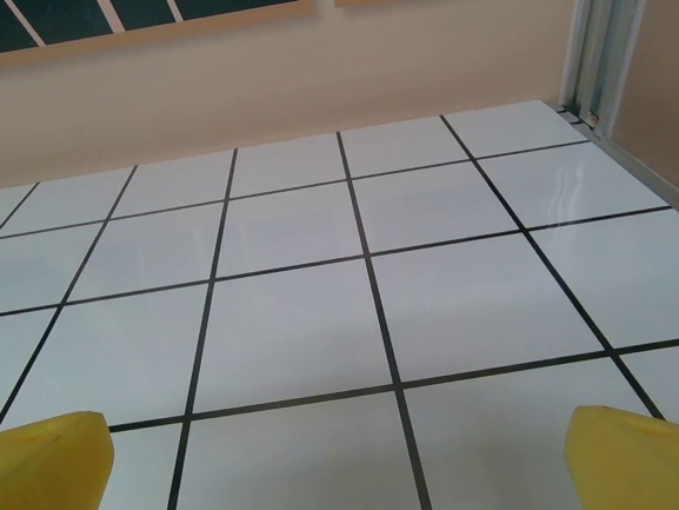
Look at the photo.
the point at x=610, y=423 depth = 8.1 cm
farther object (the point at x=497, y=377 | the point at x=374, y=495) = the point at x=497, y=377
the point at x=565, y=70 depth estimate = 46.8 cm
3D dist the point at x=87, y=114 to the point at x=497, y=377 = 44.3 cm
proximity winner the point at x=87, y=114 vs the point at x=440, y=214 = the point at x=440, y=214
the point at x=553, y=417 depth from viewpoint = 19.3 cm
